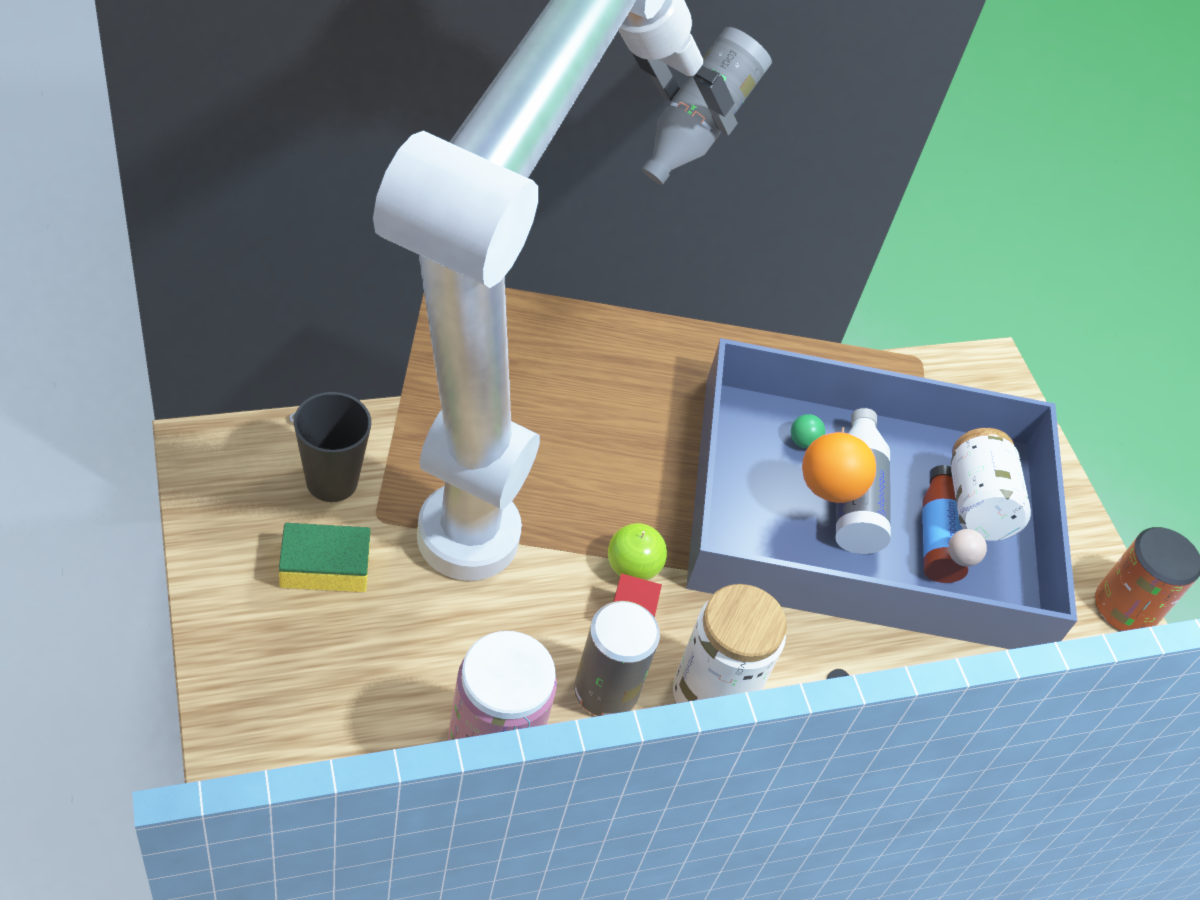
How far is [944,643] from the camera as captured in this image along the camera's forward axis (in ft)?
5.097

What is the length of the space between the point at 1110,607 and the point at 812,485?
0.359 m

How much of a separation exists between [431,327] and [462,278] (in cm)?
10.7

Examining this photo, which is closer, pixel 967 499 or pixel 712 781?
pixel 712 781

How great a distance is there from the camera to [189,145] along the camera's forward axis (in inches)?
67.82

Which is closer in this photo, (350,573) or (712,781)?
(712,781)

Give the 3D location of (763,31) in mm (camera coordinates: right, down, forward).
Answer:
(203, -520, 1801)

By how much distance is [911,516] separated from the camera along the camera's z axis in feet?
5.408

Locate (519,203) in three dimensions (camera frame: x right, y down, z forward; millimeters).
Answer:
(-56, -173, 1017)

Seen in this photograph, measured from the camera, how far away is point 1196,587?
8.316ft

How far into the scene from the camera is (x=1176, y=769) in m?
1.150

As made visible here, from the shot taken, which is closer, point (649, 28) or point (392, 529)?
point (649, 28)

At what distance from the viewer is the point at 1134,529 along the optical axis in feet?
8.512

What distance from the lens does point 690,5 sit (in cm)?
174.1

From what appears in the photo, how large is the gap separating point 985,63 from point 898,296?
2.821 ft

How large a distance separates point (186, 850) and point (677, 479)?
0.904m

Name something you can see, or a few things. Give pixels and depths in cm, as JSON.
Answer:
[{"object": "ball", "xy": [807, 430], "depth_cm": 165.7}, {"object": "can", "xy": [1148, 579], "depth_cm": 152.4}]

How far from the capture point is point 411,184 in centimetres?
100.3
